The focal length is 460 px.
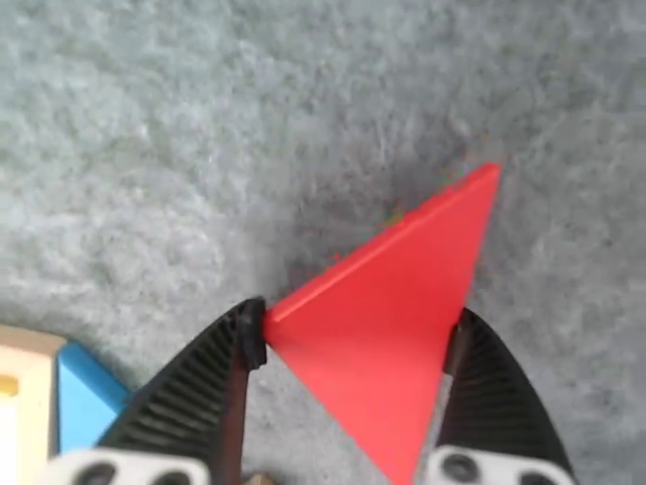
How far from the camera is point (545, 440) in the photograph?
7.9 cm

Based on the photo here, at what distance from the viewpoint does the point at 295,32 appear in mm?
108

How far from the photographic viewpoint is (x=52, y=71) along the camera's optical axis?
11.2 centimetres

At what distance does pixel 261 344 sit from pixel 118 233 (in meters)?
0.050

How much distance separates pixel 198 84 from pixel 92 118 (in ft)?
0.094

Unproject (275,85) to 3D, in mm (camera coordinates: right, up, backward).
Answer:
(-10, 37, -111)

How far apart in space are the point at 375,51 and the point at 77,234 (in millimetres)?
92

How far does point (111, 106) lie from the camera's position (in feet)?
0.375

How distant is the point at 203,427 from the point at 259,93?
0.248 ft

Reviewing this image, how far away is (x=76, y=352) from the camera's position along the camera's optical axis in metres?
0.131

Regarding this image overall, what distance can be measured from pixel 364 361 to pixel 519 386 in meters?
0.039

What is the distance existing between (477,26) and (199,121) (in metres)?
0.070

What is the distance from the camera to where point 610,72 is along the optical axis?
0.351 ft

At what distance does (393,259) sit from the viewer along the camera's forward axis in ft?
0.349

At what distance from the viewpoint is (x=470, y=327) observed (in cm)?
11.2

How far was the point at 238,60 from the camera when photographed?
11.0 centimetres

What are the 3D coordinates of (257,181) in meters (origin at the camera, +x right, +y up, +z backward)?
(-0.016, 0.014, -0.119)

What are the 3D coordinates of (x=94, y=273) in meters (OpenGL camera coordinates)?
(-0.062, -0.010, -0.128)
